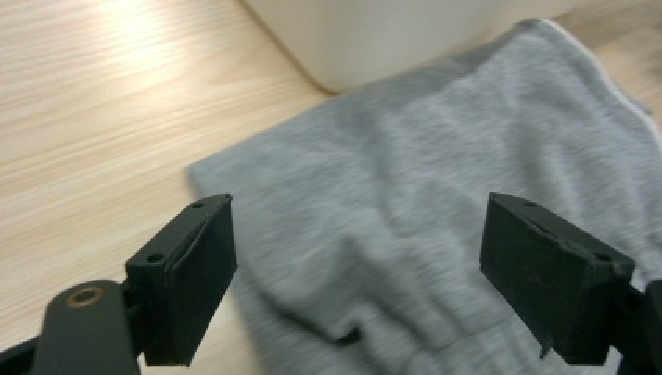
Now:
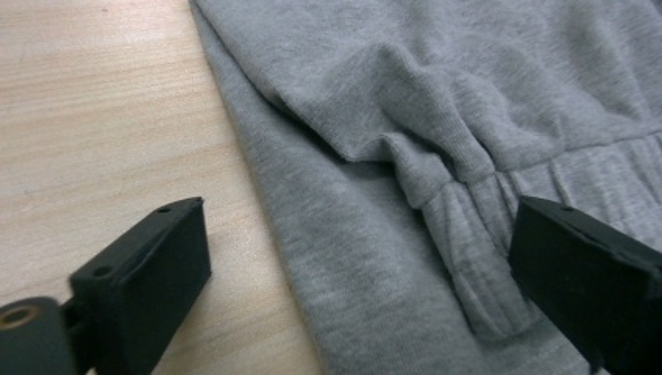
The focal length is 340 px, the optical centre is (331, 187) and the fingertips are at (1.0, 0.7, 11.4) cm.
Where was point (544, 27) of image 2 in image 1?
[501, 151]
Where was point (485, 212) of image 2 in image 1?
[458, 374]
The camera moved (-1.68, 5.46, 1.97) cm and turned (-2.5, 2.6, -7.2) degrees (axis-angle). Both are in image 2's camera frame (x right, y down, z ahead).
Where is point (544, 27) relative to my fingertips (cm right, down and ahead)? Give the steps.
Same point in image 1: (501, 151)
Lens distortion: small
Corrected for the turn = (501, 151) rotated by (2.5, -2.6, 7.2) degrees = (487, 157)
Disparity in y = 157 - 27 = 130 px
Pixels from centre = 157 - 187 = -30 px
Depth = (focal length * move down - pixels from centre * move ahead) / disparity = (340 * 5.46 - (-30) * 1.97) / 130 = (1856.4 - (-59.1)) / 130 = 1915.5 / 130 = 14.7 cm
Right of the camera: about 9.3 cm
Down from the camera: about -7.1 cm
From the fingertips = (right, down, depth) - fingertips = (9.3, -7.1, 14.7) - (1.0, 0.7, 11.4) = (8.3, -7.8, 3.3) cm
Between the fingers? no
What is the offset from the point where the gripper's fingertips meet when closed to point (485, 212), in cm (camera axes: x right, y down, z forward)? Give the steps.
Same point in image 1: (458, 374)
Lens distortion: small
Corrected for the turn = (458, 374) rotated by (2.5, -2.6, 7.2) degrees = (416, 366)
Disparity in y = 366 - 212 = 154 px
Pixels from centre = 366 - 187 = 179 px
Depth = (focal length * move down - pixels from centre * move ahead) / disparity = (340 * 5.46 - 179 * 1.97) / 154 = (1856.4 - 352.63) / 154 = 1503.77 / 154 = 9.8 cm
Right of the camera = (x - centre x) * depth / focal length = (485 - 331) * 9.8 / 340 = 4.4 cm
Down from the camera = (y - centre y) * depth / focal length = (212 - 187) * 9.8 / 340 = 0.7 cm
From the fingertips = (right, down, depth) - fingertips = (4.4, 0.7, 9.8) - (1.0, 0.7, 11.4) = (3.4, 0.0, -1.6) cm
Between the fingers? maybe
